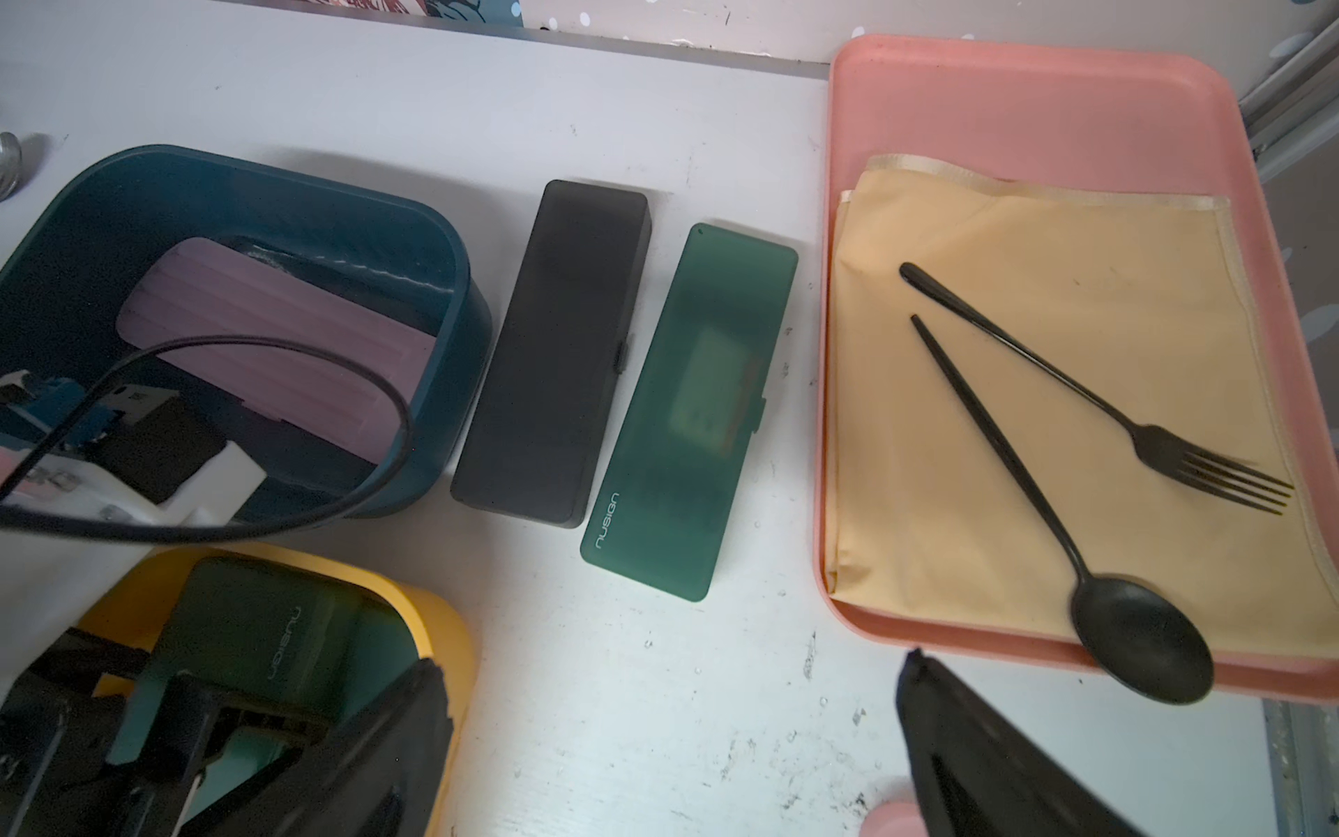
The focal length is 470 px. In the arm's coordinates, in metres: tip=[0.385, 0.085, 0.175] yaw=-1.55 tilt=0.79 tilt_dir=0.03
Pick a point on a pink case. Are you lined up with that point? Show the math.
Pink case: pixel (310, 309)
Going straight down, the gripper lands at: (676, 622)
Offset right in the picture ≈ -0.221 m
Offset up in the picture ≈ 0.162 m
Picture right, in the arm's axes = (cos(yaw), sin(yaw)) = (cos(-1.55), sin(-1.55)) = (0.021, -1.000)
Picture up, in the arm's axes = (-sin(yaw), cos(yaw)) = (1.000, 0.021)
Move = offset right × picture right + offset up × picture up = -0.221 × (0.021, -1.000) + 0.162 × (1.000, 0.021) = (0.157, 0.224) m
Target = tip + move = (0.385, 0.085) + (0.157, 0.224) = (0.542, 0.309) m
Distance to move = √(0.157² + 0.224²) = 0.274 m
Lined up (within 0.02 m)? 0.274 ≥ 0.02, so no
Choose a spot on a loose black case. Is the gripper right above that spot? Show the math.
Loose black case: pixel (559, 353)
Going straight down, the gripper lands at: (676, 622)
Offset right in the picture ≈ -0.067 m
Offset up in the picture ≈ 0.133 m
Picture right, in the arm's axes = (cos(yaw), sin(yaw)) = (cos(-1.55), sin(-1.55)) = (0.021, -1.000)
Picture up, in the arm's axes = (-sin(yaw), cos(yaw)) = (1.000, 0.021)
Move = offset right × picture right + offset up × picture up = -0.067 × (0.021, -1.000) + 0.133 × (1.000, 0.021) = (0.132, 0.070) m
Target = tip + move = (0.385, 0.085) + (0.132, 0.070) = (0.517, 0.155) m
Distance to move = √(0.132² + 0.070²) = 0.149 m
Lined up (within 0.02 m)? 0.149 ≥ 0.02, so no
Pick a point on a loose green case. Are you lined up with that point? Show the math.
Loose green case: pixel (688, 413)
Going straight down, the gripper lands at: (676, 622)
Offset right in the picture ≈ 0.006 m
Offset up in the picture ≈ 0.102 m
Picture right, in the arm's axes = (cos(yaw), sin(yaw)) = (cos(-1.55), sin(-1.55)) = (0.021, -1.000)
Picture up, in the arm's axes = (-sin(yaw), cos(yaw)) = (1.000, 0.021)
Move = offset right × picture right + offset up × picture up = 0.006 × (0.021, -1.000) + 0.102 × (1.000, 0.021) = (0.102, -0.004) m
Target = tip + move = (0.385, 0.085) + (0.102, -0.004) = (0.487, 0.081) m
Distance to move = √(0.102² + (-0.004)²) = 0.102 m
Lined up (within 0.02 m)? 0.102 ≥ 0.02, so no
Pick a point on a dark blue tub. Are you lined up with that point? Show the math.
Dark blue tub: pixel (252, 183)
Going straight down, the gripper lands at: (676, 622)
Offset right in the picture ≈ -0.249 m
Offset up in the picture ≈ 0.223 m
Picture right, in the arm's axes = (cos(yaw), sin(yaw)) = (cos(-1.55), sin(-1.55)) = (0.021, -1.000)
Picture up, in the arm's axes = (-sin(yaw), cos(yaw)) = (1.000, 0.021)
Move = offset right × picture right + offset up × picture up = -0.249 × (0.021, -1.000) + 0.223 × (1.000, 0.021) = (0.218, 0.254) m
Target = tip + move = (0.385, 0.085) + (0.218, 0.254) = (0.603, 0.339) m
Distance to move = √(0.218² + 0.254²) = 0.335 m
Lined up (within 0.02 m)? 0.335 ≥ 0.02, so no
